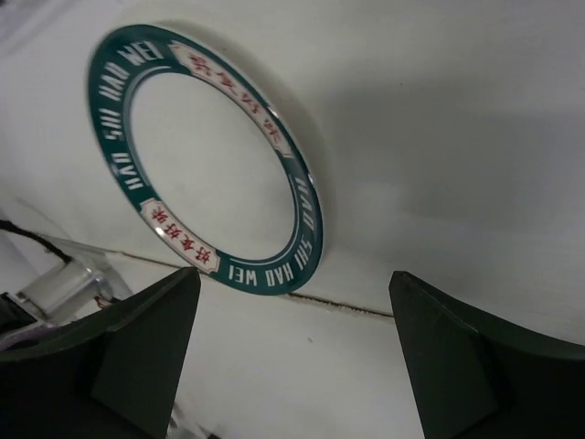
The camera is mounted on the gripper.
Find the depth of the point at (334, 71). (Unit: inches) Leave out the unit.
5.8
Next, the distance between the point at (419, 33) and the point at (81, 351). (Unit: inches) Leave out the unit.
5.3
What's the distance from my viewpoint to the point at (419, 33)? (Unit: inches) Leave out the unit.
4.9
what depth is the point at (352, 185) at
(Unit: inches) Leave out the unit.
7.0
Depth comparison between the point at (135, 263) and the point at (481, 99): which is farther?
point at (135, 263)
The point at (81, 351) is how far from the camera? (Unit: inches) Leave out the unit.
2.6
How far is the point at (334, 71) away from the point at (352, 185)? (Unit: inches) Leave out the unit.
2.1
